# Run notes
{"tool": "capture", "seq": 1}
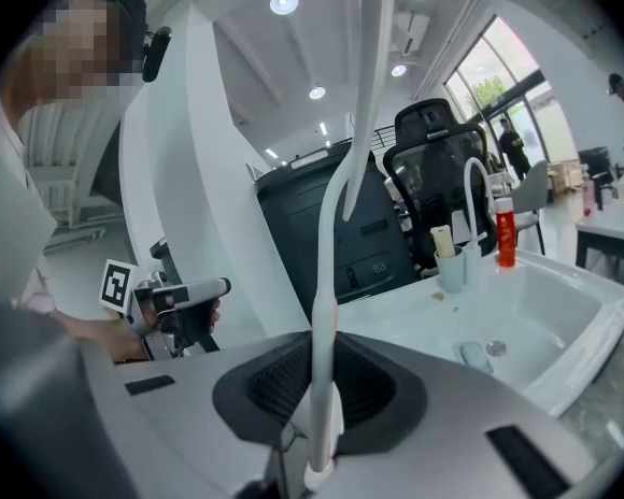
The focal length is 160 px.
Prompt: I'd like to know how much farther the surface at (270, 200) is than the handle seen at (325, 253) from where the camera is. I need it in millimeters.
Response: Just about 501 mm.

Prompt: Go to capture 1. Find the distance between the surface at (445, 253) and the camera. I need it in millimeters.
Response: About 332 mm from the camera.

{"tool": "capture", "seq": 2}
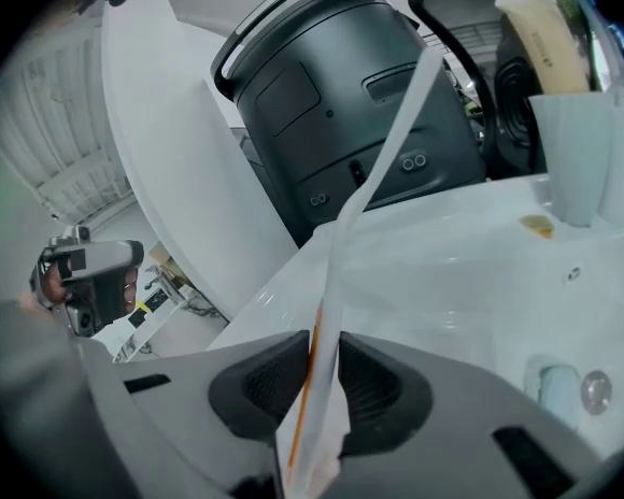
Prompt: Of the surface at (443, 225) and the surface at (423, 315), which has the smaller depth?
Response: The nearer one is the surface at (423, 315).

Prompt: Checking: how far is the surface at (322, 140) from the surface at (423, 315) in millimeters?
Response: Somewhere around 361 mm.

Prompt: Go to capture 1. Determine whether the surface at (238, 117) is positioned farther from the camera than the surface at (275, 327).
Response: Yes

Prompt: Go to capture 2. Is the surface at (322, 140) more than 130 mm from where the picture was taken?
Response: Yes

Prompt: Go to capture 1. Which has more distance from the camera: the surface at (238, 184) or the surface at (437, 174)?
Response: Looks like the surface at (437, 174).

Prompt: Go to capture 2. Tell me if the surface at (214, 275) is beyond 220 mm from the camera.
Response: Yes

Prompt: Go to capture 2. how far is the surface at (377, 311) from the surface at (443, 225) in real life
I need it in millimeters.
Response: 120 mm or so.

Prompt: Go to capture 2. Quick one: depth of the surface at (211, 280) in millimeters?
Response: About 276 mm from the camera.

